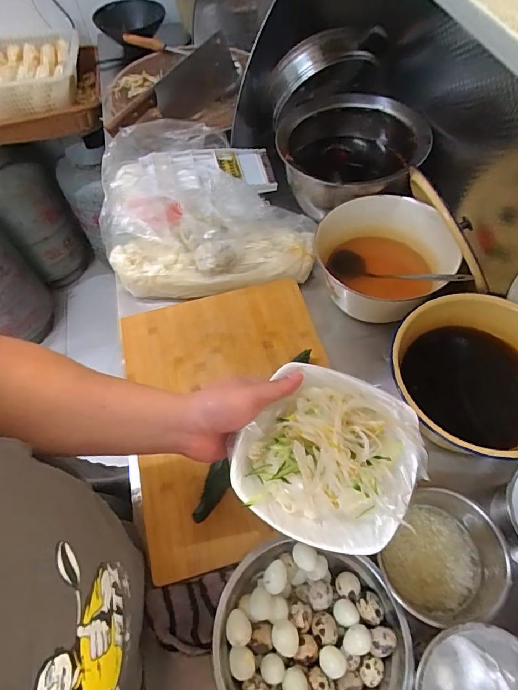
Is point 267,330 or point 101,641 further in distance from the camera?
point 267,330

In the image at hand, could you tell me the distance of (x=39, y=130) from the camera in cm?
109.7

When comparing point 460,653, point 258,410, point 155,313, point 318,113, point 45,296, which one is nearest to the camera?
point 258,410

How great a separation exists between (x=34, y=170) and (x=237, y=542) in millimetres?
1277

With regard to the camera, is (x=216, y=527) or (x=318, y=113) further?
(x=318, y=113)

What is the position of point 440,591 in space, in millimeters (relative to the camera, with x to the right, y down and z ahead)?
(202, 275, 467)

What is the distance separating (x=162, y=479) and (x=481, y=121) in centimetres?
84.7

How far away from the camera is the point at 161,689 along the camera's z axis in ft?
1.502

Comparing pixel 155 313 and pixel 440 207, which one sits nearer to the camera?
pixel 440 207

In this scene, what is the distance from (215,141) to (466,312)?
0.590 meters

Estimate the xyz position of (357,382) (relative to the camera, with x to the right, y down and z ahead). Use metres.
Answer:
(0.098, 0.038, 0.416)

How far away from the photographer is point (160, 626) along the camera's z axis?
1.492 feet

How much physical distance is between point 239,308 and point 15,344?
14.44 inches

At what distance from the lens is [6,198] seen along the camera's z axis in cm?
134.2

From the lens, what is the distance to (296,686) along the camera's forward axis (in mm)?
408

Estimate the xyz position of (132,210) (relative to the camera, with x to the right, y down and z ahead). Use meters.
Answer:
(-0.215, -0.229, 0.714)

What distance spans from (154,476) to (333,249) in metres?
0.474

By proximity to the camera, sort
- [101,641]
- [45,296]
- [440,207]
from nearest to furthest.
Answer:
[101,641], [440,207], [45,296]

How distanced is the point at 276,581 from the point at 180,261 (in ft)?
1.651

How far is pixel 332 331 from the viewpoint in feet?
2.370

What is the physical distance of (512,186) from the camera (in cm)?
64.5

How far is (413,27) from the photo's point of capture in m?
0.711

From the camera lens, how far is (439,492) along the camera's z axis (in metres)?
0.482
